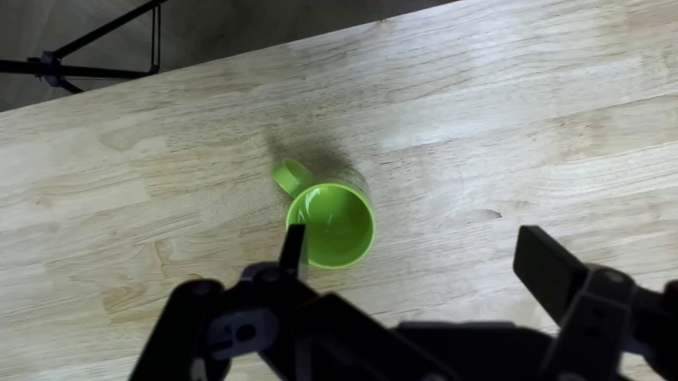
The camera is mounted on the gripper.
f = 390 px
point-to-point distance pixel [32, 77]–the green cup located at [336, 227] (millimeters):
1181
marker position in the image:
marker not visible
